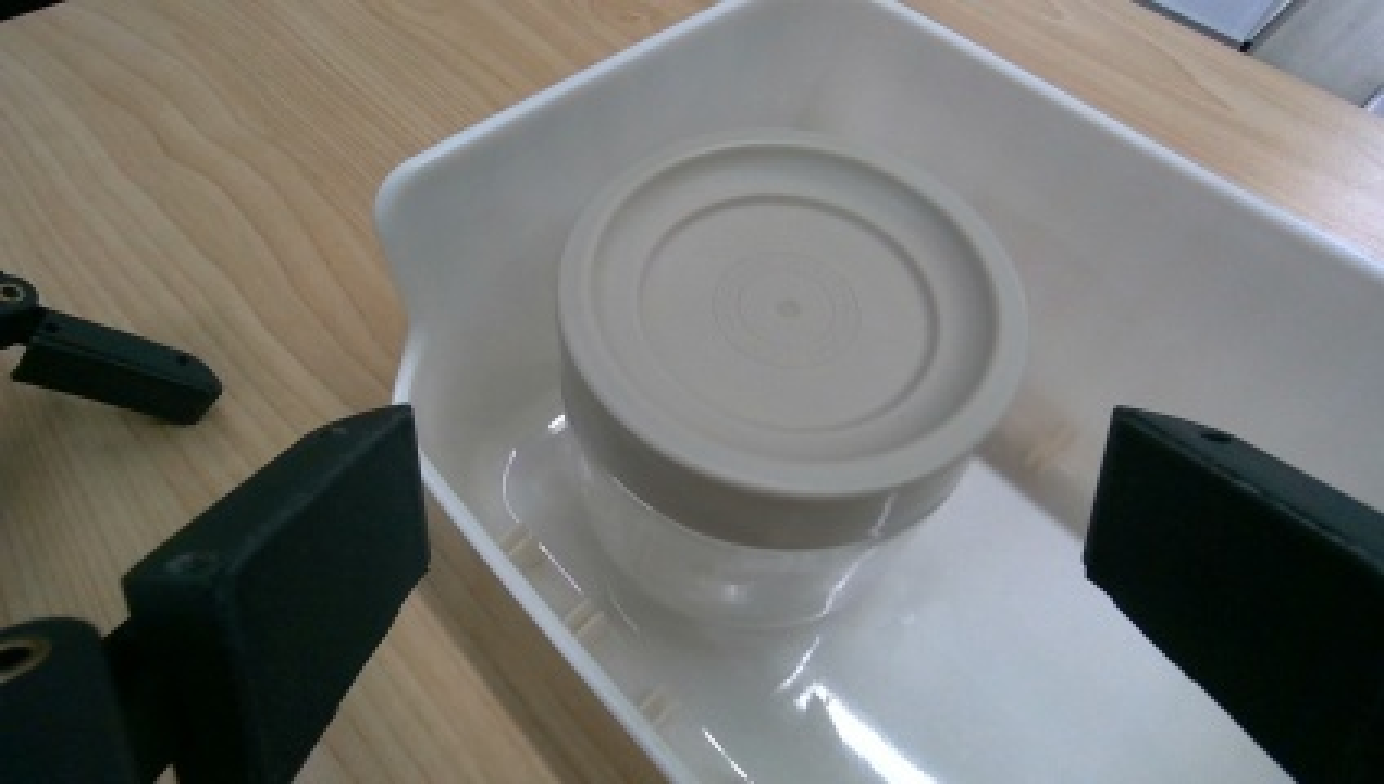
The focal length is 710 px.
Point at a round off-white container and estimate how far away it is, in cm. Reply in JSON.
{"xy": [794, 331], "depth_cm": 12.1}
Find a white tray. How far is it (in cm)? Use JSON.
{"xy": [984, 677], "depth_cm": 17.1}
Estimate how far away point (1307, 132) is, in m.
0.299
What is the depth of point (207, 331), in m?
0.218
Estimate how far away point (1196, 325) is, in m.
0.151
